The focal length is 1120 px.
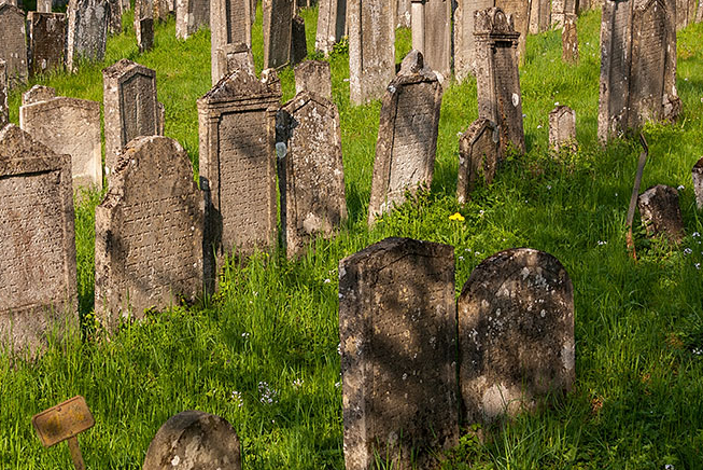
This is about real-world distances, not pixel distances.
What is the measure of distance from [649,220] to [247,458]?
420 cm

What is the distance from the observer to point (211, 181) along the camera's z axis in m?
8.13

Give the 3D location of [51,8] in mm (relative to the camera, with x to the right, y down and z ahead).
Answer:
(-6147, -4639, 22847)

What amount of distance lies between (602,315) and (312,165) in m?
2.67

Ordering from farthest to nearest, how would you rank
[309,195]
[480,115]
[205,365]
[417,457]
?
[480,115]
[309,195]
[205,365]
[417,457]

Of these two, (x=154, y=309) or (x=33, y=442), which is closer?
(x=33, y=442)

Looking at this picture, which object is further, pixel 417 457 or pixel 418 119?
pixel 418 119

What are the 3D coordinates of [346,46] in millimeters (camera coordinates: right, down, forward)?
(-88, -3023, 18104)

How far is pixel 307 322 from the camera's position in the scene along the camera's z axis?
7205mm

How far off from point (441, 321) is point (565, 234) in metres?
3.37

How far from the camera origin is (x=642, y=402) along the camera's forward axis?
605 centimetres

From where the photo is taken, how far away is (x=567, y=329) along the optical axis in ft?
19.9

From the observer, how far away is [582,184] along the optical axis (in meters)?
10.0

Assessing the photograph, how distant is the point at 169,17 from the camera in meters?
21.4

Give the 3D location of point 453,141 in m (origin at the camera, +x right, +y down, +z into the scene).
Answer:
(1.11, -1.01, 12.25)

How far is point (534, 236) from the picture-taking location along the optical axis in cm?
877

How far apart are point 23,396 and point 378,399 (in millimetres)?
2098

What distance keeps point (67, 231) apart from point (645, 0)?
24.4 ft

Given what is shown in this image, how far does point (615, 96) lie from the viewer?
39.5 feet

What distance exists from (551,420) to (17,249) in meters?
3.32

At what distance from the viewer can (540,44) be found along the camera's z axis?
1809cm

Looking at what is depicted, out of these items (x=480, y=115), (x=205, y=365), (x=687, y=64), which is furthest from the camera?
(x=687, y=64)
